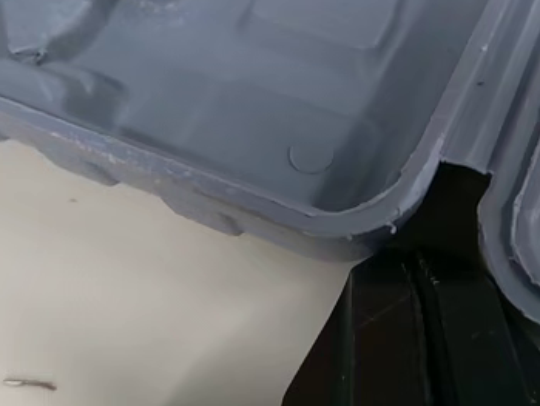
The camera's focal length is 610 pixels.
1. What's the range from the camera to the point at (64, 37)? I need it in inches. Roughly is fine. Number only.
5
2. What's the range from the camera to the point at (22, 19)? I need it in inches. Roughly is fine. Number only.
5
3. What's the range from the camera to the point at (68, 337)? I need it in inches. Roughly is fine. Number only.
5
